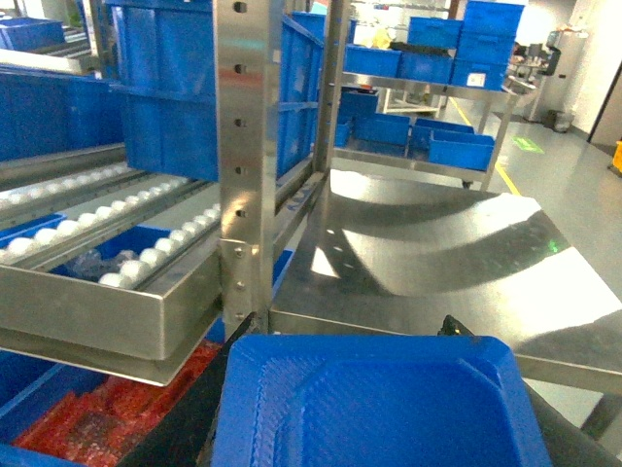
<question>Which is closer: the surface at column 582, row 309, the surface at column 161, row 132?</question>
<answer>surface at column 582, row 309</answer>
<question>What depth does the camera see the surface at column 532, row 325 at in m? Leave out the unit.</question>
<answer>0.552</answer>
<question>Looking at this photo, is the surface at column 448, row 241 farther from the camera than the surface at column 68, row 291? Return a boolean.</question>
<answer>True</answer>
